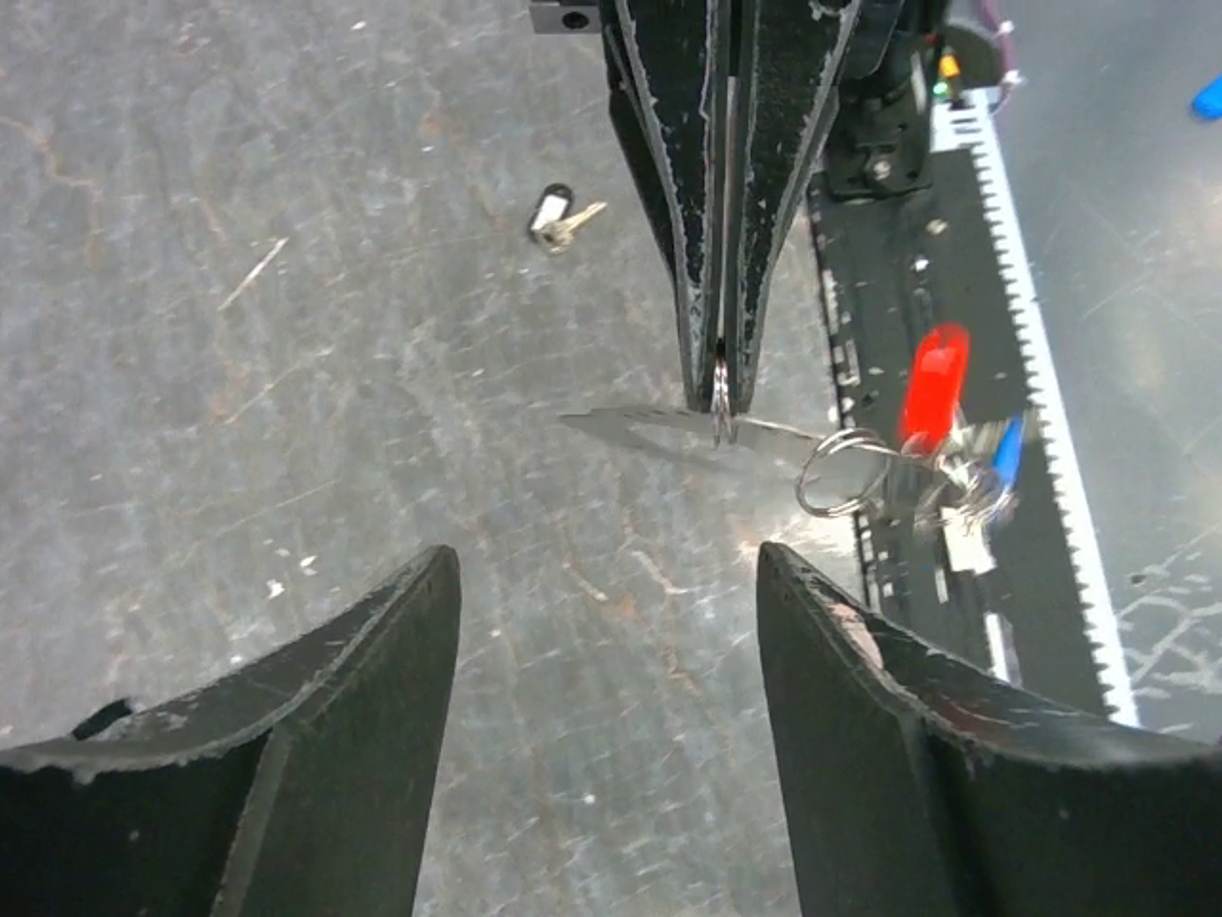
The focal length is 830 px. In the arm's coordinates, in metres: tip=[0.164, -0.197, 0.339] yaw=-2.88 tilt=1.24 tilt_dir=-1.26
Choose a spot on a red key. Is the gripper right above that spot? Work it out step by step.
Red key: at (936, 411)
Going straight down, the gripper lands at: (689, 701)
Gap right in the image: about 0.153 m
Gap up in the image: about 0.162 m
Image right, in the arm's axes = (cos(yaw), sin(yaw)) = (cos(-2.88), sin(-2.88)) = (-0.966, -0.259)
Image up, in the arm's axes = (-sin(yaw), cos(yaw)) = (0.259, -0.966)
Move = gap right * image right + gap up * image up = 0.153 * (-0.966, -0.259) + 0.162 * (0.259, -0.966) = (-0.106, -0.196) m
Goal = tip + move = (0.164, -0.197) + (-0.106, -0.196) = (0.058, -0.393) m
Distance to move = sqrt((-0.106)^2 + (-0.196)^2) = 0.223 m
Lined up (within 0.02 m)? 0.223 >= 0.02, so no
